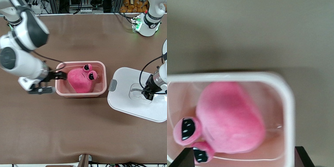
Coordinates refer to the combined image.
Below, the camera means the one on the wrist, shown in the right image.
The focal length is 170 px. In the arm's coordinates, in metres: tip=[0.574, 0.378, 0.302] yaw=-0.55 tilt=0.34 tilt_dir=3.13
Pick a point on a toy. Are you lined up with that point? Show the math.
Toy: at (230, 118)
Where the gripper would land: (283, 79)
Error right in the image ~ -0.097 m
Error up in the image ~ -0.064 m
Image right, in the arm's axes = (cos(yaw), sin(yaw)) = (cos(-0.55), sin(-0.55)) = (0.853, -0.523)
Image up, in the arm's axes = (-sin(yaw), cos(yaw)) = (0.523, 0.853)
Move = error right * image right + error up * image up = -0.097 * (0.853, -0.523) + (-0.064) * (0.523, 0.853) = (-0.116, -0.004) m
Target = tip + move = (0.574, 0.378) + (-0.116, -0.004) = (0.458, 0.374) m
Distance to move = sqrt((-0.116)**2 + (-0.004)**2) = 0.116 m
Lined up (within 0.02 m)? 0.116 >= 0.02, so no
